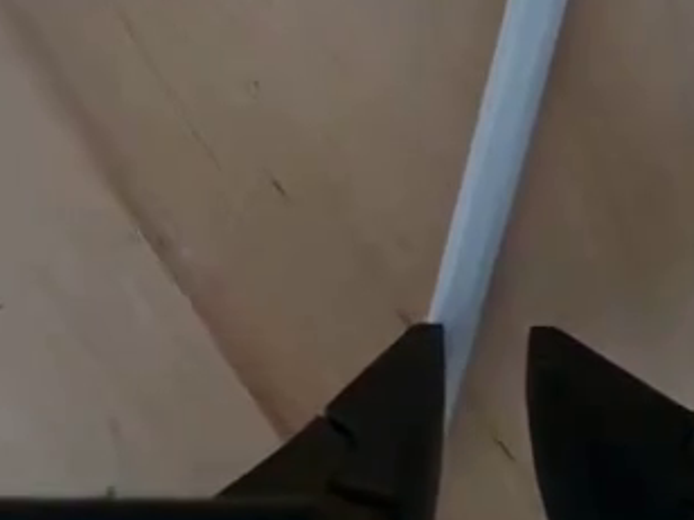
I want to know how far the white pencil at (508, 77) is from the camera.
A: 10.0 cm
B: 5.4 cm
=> A
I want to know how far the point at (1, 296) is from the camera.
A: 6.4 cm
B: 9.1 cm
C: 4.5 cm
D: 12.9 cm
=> D
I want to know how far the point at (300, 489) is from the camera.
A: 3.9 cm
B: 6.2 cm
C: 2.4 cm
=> B
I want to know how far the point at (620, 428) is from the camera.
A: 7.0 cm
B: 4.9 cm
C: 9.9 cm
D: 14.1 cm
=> A
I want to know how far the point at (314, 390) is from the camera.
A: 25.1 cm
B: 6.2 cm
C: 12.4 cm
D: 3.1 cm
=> C
